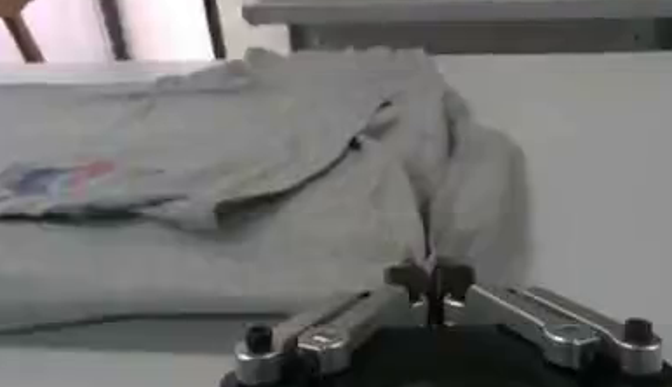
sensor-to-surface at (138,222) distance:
31.9 cm
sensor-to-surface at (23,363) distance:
25.5 cm
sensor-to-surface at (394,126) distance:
38.5 cm
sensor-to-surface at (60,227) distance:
32.3 cm
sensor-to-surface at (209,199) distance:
31.3 cm
